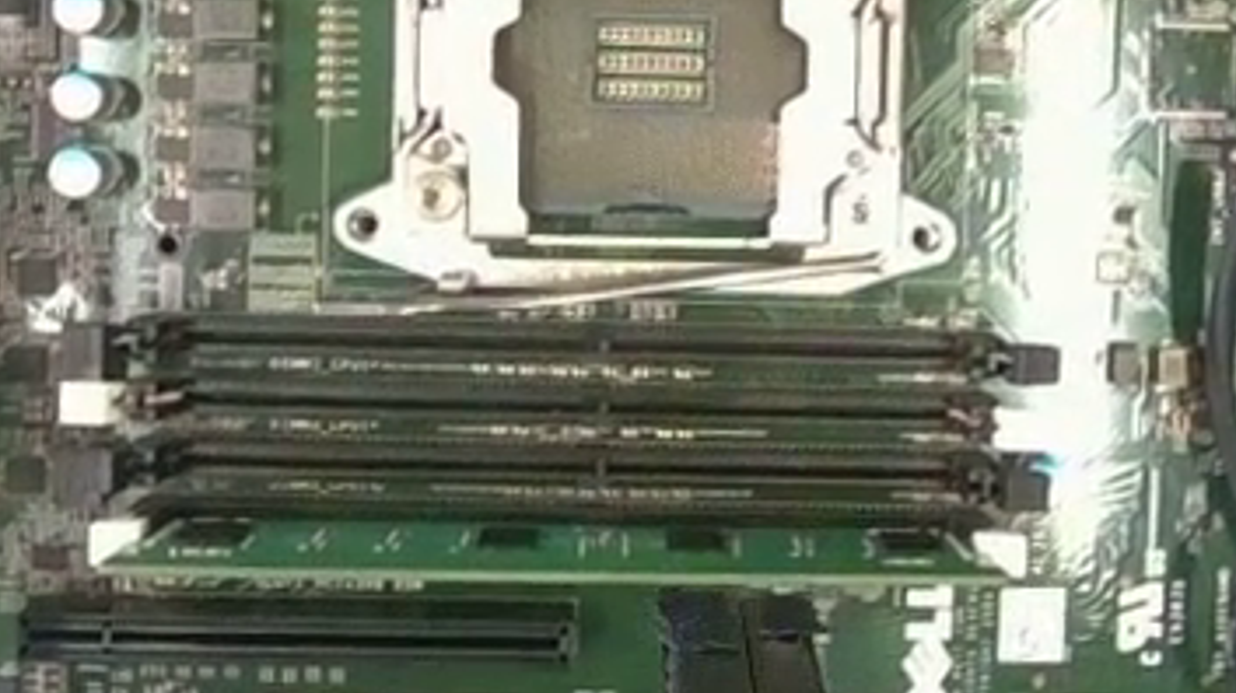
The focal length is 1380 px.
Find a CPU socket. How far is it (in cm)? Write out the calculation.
Pixel: (653, 22)
Endpoints: (397, 49), (901, 60)
Apparent span = sqrt((901 - 397)**2 + (60 - 49)**2) = 504 px
True span ~ 8.3 cm
Depth = focal length * true span / apparent span = 1380 * 8.3 / 504 = 22.7 cm
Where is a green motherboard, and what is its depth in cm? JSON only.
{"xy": [120, 467], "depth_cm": 21.3}
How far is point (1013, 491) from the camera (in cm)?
22.0
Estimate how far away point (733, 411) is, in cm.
23.2
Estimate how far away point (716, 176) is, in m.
0.230
